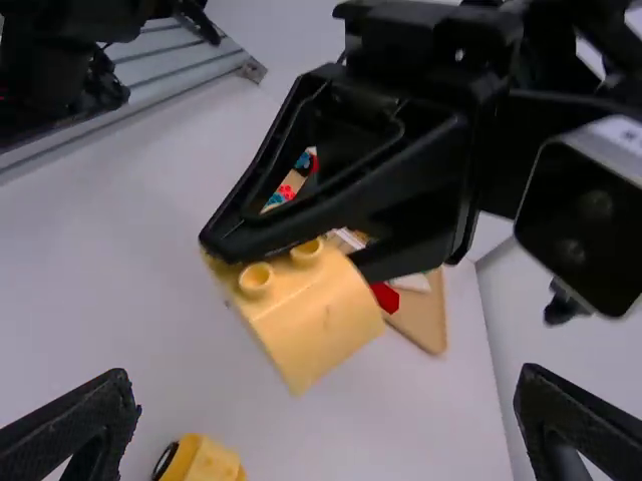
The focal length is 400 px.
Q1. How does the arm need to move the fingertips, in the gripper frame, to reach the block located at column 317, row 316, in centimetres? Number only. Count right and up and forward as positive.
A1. (-0.2, 1.3, 1.2)

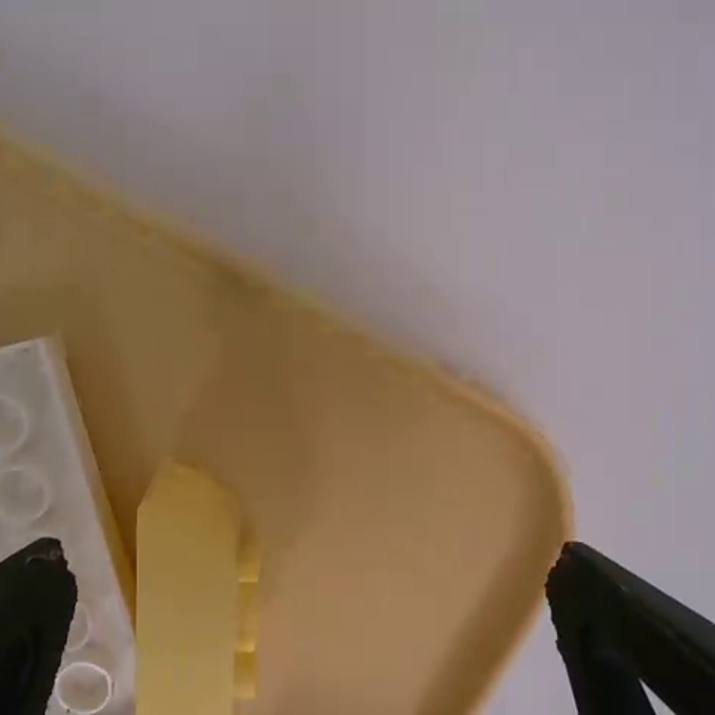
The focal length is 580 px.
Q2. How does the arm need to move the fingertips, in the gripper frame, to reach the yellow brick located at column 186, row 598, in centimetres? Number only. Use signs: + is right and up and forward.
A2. (-2.4, -1.8, 1.1)

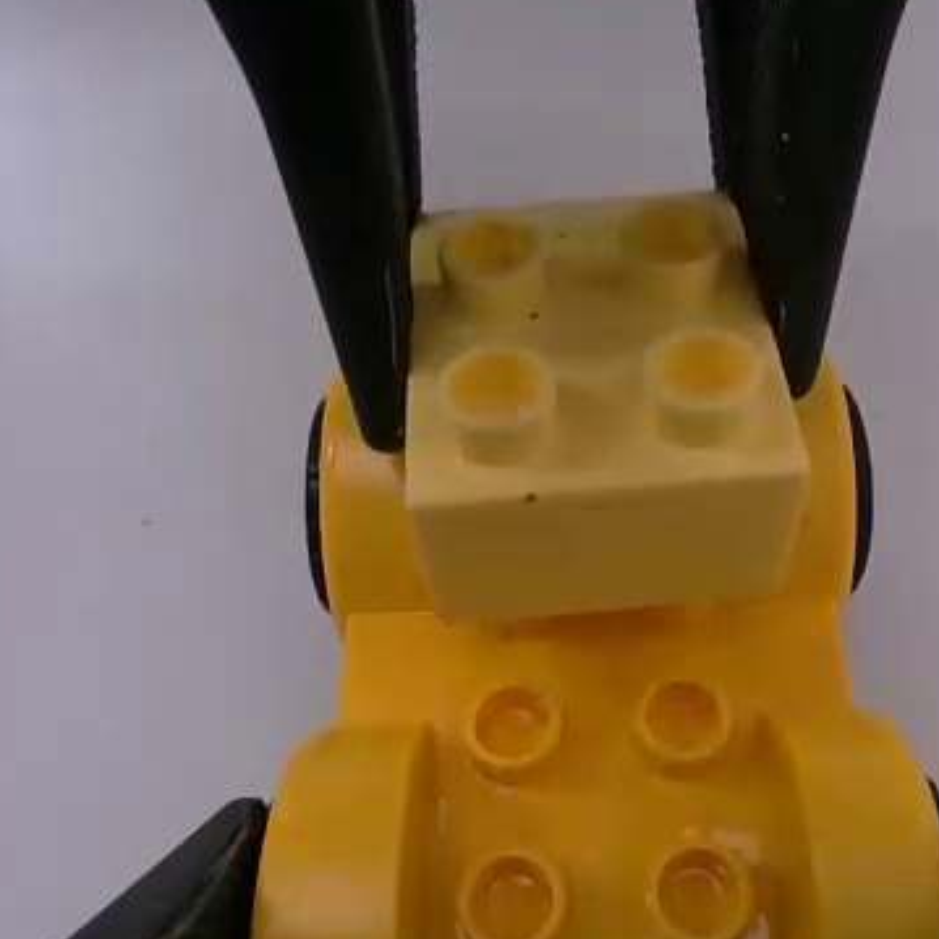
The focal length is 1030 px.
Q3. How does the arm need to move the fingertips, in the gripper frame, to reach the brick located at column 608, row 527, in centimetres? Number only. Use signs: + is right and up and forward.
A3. (0.0, 3.3, 0.3)

